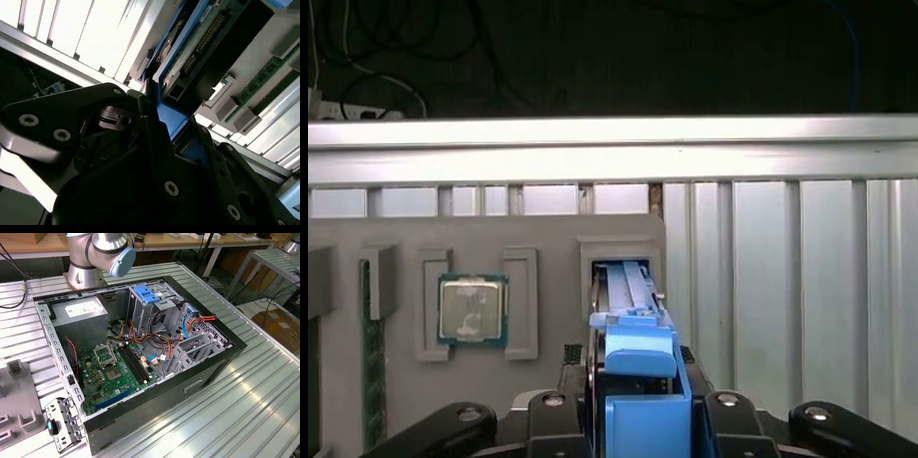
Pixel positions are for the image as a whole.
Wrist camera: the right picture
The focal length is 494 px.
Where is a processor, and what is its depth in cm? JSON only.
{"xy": [470, 310], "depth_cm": 25.8}
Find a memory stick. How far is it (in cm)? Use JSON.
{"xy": [369, 345], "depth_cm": 25.0}
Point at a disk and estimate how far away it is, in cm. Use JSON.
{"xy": [635, 371], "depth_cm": 12.9}
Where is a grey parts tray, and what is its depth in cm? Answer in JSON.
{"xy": [344, 233], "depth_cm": 26.8}
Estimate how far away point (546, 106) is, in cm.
111.6
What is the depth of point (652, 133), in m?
0.28
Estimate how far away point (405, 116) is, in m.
1.11
